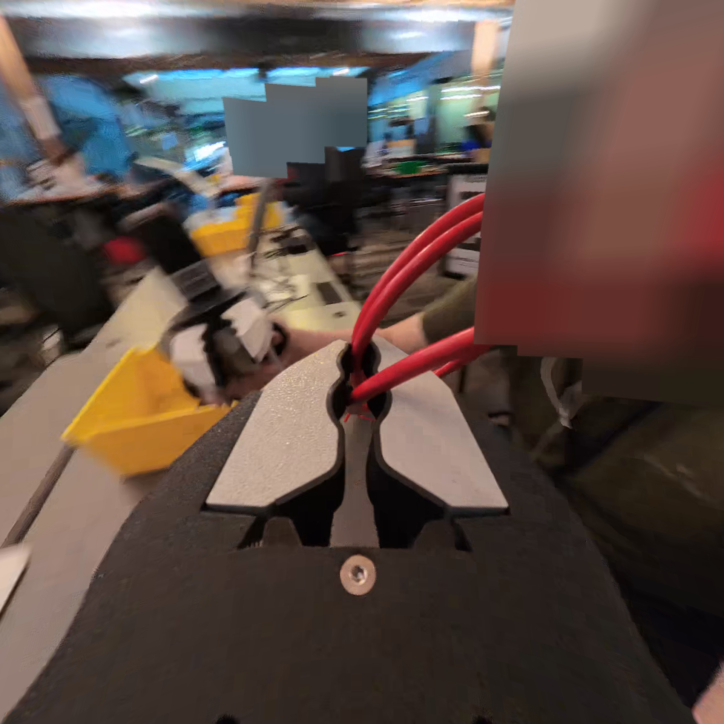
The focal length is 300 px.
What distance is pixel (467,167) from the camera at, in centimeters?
about 78.0 cm

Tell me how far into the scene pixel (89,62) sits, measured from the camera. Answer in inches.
about 167.5 in

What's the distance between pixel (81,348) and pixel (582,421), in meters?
about 1.441 m

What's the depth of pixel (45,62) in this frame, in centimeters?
about 406.8 cm

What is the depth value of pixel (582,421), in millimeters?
about 368 mm

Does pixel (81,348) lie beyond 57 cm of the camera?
yes

